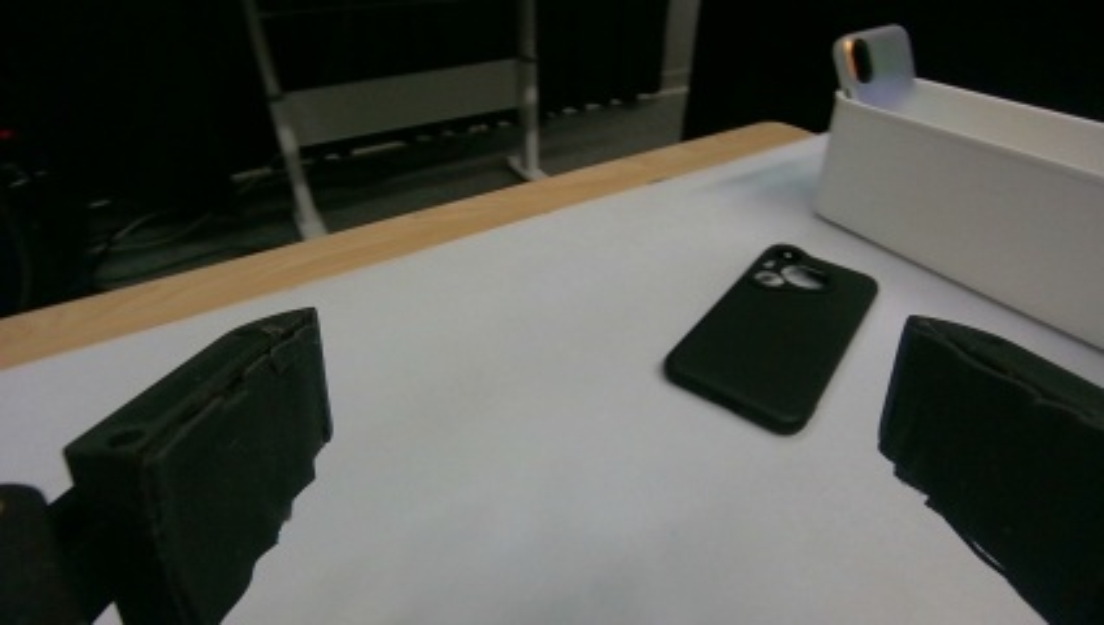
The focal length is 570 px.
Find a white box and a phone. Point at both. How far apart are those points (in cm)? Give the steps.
White box: at (964, 175), depth ≈ 34.7 cm
Phone: at (753, 358), depth ≈ 30.4 cm
Offset across the image ≈ 18.4 cm
Depth offset = 34.7 − 30.4 = 4.3 cm
Straight-line distance = √(offset across the image² + depth offset²) = √(18.4² + 4.3²) = 18.9 cm
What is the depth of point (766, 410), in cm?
27.4
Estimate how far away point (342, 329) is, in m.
0.336
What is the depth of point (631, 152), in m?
2.167
